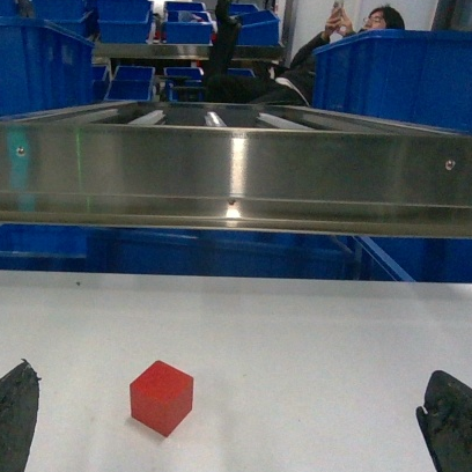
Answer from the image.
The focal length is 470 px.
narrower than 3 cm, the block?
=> No
